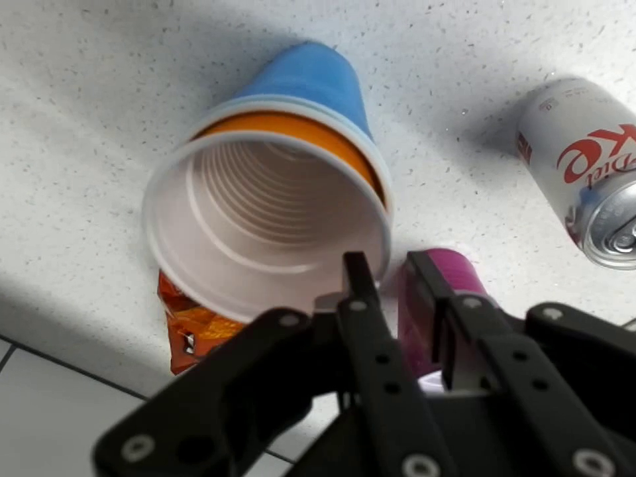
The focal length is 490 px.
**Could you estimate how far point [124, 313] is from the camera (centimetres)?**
About 41.4 cm.

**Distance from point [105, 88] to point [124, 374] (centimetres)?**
About 29.3 cm.

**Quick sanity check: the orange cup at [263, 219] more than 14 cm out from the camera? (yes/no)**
Yes.

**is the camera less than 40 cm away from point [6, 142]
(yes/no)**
Yes.

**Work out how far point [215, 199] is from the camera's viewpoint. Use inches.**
About 8.0 in.

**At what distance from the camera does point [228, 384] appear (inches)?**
About 3.8 in.

